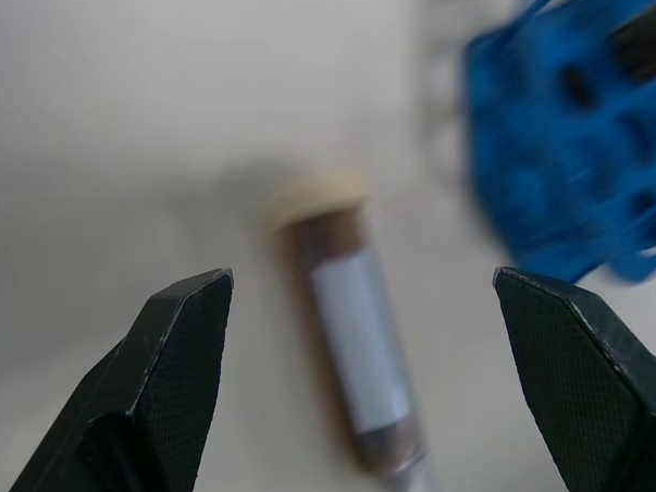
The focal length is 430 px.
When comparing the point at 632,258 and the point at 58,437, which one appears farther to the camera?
the point at 632,258

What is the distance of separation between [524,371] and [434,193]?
0.392ft

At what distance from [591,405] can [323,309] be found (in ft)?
0.306

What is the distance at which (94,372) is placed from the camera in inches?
2.53

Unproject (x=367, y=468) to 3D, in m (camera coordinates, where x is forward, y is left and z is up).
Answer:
(0.158, -0.015, -0.083)

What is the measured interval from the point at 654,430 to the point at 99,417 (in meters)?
0.074

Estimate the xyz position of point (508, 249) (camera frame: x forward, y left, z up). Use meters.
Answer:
(0.202, -0.085, -0.002)

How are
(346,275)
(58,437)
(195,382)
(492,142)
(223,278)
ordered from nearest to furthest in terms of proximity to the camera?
(58,437) → (195,382) → (223,278) → (346,275) → (492,142)

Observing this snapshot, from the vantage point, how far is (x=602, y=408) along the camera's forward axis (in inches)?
2.53

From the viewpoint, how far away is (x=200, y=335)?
8.2 centimetres

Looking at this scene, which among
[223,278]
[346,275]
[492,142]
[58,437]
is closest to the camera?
[58,437]

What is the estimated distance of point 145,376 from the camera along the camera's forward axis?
61 mm

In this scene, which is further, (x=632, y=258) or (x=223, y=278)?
(x=632, y=258)

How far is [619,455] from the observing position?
61mm

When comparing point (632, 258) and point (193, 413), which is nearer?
point (193, 413)

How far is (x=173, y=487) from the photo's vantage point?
0.066m

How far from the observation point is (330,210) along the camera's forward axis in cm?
15.2

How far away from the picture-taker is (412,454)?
165mm

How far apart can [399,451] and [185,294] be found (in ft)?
0.397

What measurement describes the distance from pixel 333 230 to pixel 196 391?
8.4cm

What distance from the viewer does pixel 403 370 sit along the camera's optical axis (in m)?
0.167

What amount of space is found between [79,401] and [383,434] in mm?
120

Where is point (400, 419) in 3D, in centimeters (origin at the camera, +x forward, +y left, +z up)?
(16.0, -2.7, -6.5)
